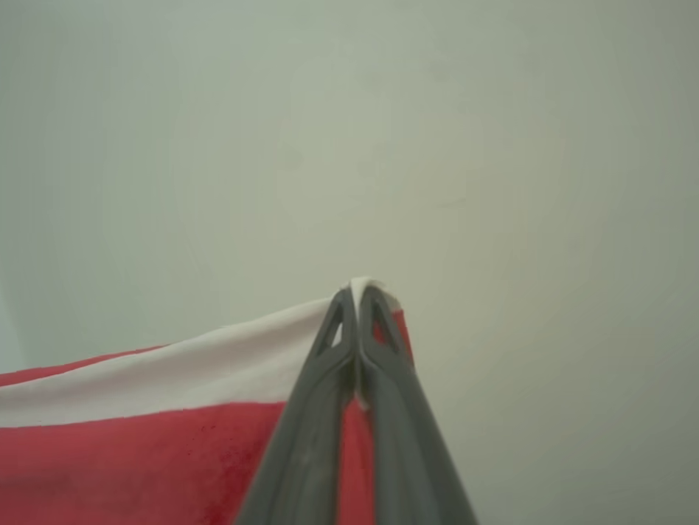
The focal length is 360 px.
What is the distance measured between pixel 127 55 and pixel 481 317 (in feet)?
2.03

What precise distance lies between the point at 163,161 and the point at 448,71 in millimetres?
414

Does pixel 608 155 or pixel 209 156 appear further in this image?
pixel 209 156

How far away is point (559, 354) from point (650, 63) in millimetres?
345

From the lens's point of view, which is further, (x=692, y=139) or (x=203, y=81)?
(x=203, y=81)

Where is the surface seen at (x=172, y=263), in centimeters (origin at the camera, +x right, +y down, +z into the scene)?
(-27.4, 0.2, 57.0)

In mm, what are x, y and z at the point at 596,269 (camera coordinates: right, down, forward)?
(292, 9, 411)

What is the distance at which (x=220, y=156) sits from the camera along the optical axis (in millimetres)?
509

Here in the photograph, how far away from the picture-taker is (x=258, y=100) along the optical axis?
474 mm

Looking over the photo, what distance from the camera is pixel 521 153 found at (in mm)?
412

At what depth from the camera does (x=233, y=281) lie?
541 mm

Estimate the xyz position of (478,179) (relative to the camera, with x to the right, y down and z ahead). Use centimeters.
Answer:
(15.6, -10.1, 43.1)

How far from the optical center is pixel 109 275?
2.005 ft

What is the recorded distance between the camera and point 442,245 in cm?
45.7

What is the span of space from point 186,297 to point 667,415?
68.0 cm

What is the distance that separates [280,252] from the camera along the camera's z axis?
512 millimetres

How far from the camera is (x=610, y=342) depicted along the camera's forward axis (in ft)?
1.36

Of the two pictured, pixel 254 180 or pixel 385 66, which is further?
pixel 254 180

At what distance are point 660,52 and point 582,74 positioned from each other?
0.271ft

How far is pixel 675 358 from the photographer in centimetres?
39.8

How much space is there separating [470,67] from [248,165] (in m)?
0.30
